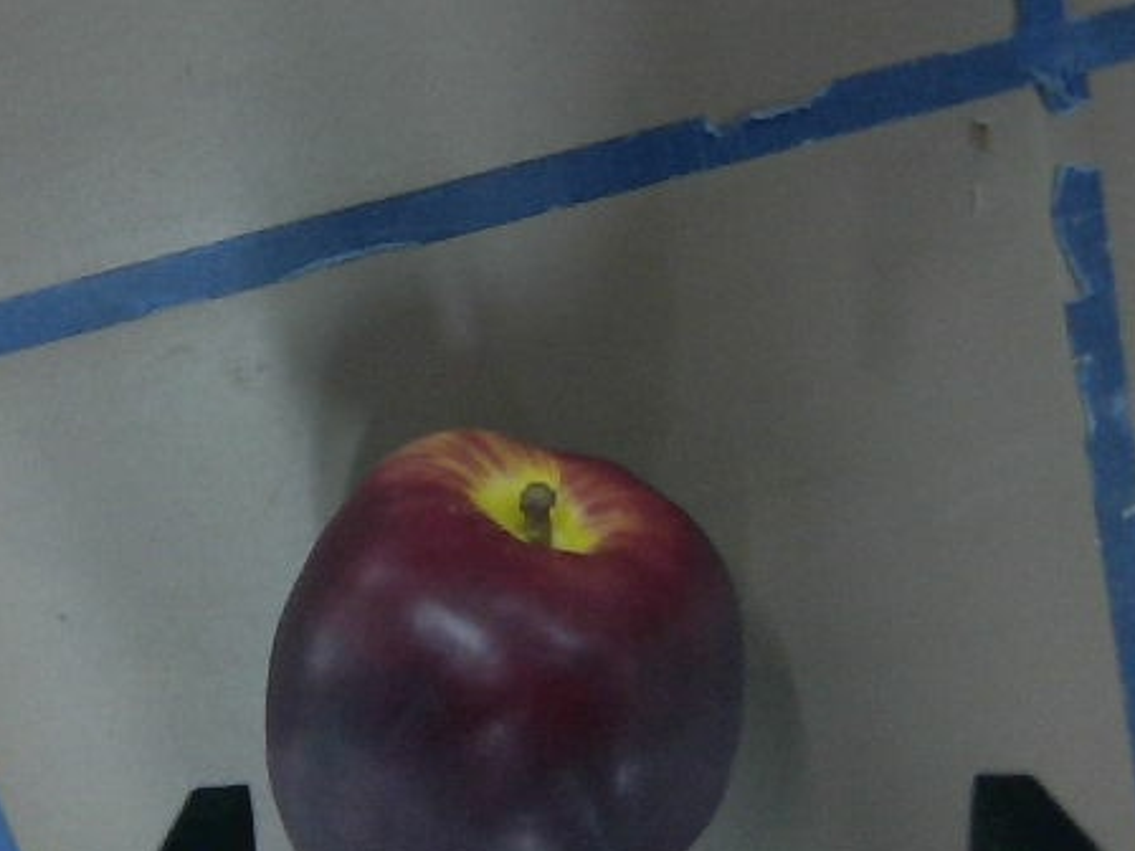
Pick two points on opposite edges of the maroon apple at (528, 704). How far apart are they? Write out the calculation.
Physical size ≈ 7.7 cm
Edge pixels: (267, 704), (741, 704)
Size in the image = 741 - 267 = 474 px
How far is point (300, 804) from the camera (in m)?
0.179
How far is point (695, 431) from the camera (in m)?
0.227
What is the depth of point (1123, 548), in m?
0.235
